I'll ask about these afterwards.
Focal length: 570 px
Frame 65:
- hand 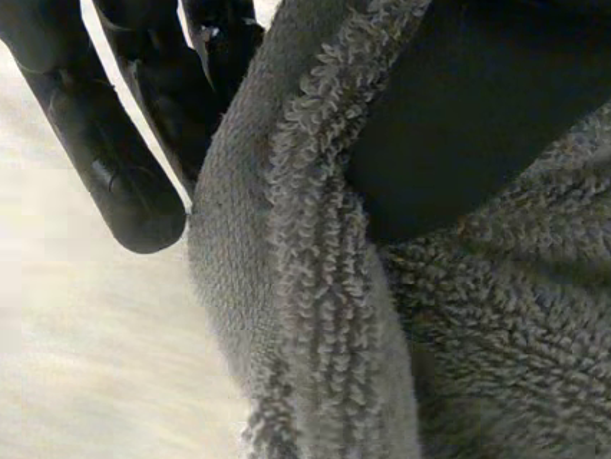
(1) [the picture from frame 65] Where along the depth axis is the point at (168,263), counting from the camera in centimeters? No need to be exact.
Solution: Roughly 59 centimeters.
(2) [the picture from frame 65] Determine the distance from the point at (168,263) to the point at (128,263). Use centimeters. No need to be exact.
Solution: About 4 centimeters apart.
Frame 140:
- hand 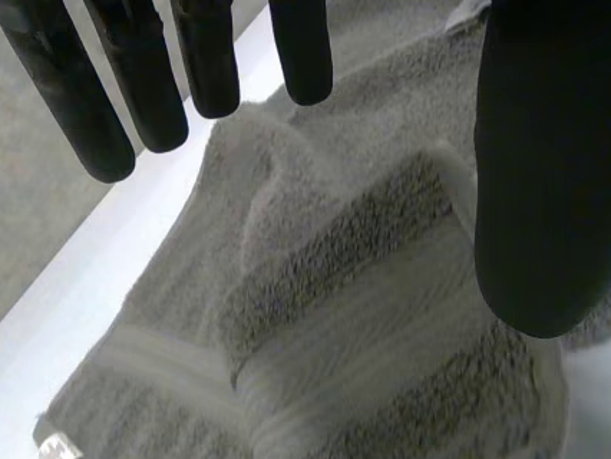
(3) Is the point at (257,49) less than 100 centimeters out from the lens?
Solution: Yes.
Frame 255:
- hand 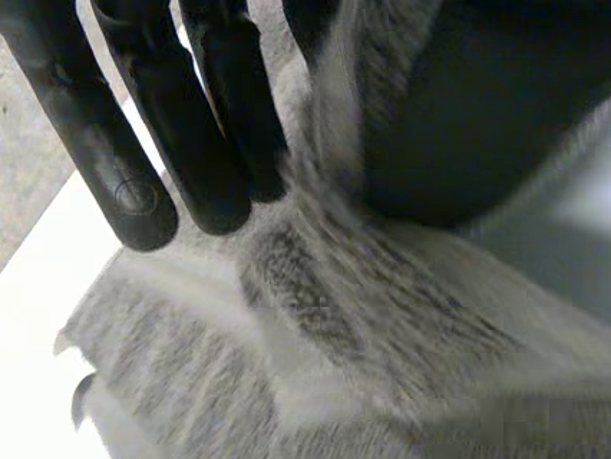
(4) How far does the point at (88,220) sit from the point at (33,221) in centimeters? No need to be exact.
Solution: roughly 14 centimeters
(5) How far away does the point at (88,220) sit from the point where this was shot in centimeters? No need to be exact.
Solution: Looks like 58 centimeters.
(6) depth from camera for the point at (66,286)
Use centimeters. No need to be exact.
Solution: About 54 centimeters from the camera.
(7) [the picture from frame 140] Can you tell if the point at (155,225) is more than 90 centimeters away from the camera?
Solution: No.
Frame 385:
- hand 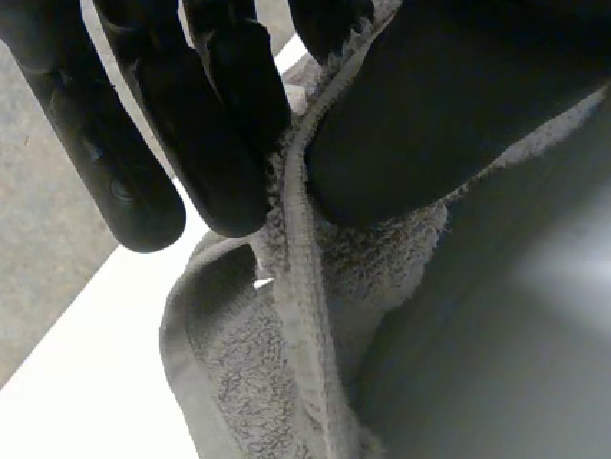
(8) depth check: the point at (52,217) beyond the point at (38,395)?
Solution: Yes.
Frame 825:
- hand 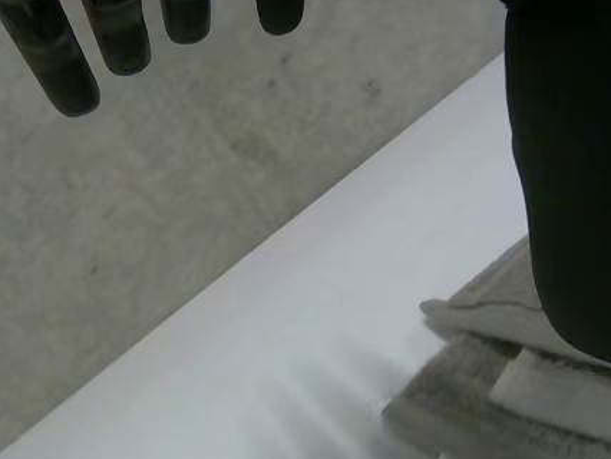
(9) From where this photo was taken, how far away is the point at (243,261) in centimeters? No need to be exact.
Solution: About 70 centimeters.
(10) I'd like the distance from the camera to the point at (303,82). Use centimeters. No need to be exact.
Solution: About 72 centimeters.
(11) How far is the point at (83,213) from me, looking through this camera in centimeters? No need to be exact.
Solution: It's about 65 centimeters away.
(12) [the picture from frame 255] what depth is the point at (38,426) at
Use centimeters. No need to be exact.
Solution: Close to 46 centimeters.
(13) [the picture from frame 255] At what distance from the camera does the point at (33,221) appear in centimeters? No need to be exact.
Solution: Approximately 67 centimeters.
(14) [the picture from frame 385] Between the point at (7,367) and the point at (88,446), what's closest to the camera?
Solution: the point at (88,446)
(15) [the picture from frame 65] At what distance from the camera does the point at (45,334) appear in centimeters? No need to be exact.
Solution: Somewhere near 55 centimeters.
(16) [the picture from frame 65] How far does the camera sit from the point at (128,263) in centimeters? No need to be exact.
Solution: Around 58 centimeters.
